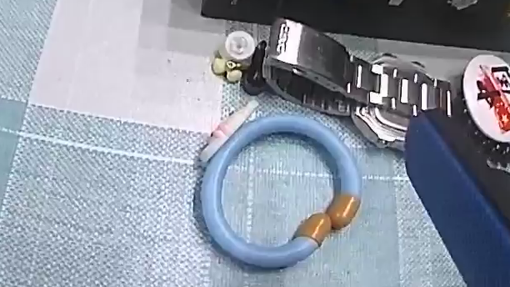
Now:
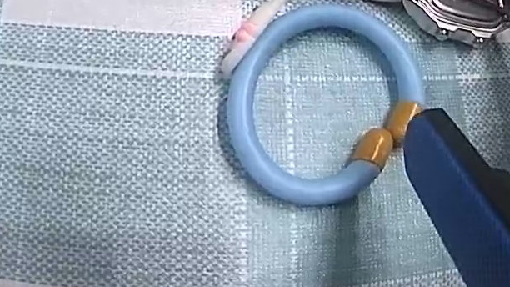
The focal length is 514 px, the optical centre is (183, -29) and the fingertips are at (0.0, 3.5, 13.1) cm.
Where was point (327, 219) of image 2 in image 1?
[273, 281]
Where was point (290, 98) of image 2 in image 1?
[252, 184]
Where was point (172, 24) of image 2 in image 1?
[164, 119]
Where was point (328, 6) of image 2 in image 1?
[291, 115]
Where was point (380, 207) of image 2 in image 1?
[316, 275]
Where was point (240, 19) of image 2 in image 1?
[218, 120]
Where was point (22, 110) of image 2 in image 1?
[41, 174]
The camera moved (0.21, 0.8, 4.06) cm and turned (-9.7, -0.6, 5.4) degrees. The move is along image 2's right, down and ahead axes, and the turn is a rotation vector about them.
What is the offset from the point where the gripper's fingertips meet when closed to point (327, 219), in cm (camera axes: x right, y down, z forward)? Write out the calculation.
Same point in image 1: (273, 281)
Lens distortion: too large to triangulate
Estimated depth ≈ 11.9 cm
Right of the camera ≈ 3.8 cm
Down from the camera ≈ 6.5 cm
Offset = (right, down, depth) − fingertips = (3.8, 6.5, 11.9) − (0.0, 3.5, 13.1) = (3.8, 3.0, -1.2) cm
Between the fingers? no
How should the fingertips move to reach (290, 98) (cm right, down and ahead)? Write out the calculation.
Same point in image 1: (252, 184)
Lens distortion: too large to triangulate
Estimated depth ≈ 13.7 cm
Right of the camera ≈ 3.0 cm
Down from the camera ≈ 3.5 cm
Offset = (right, down, depth) − fingertips = (3.0, 3.5, 13.7) − (0.0, 3.5, 13.1) = (3.0, 0.0, 0.6) cm
Between the fingers? maybe
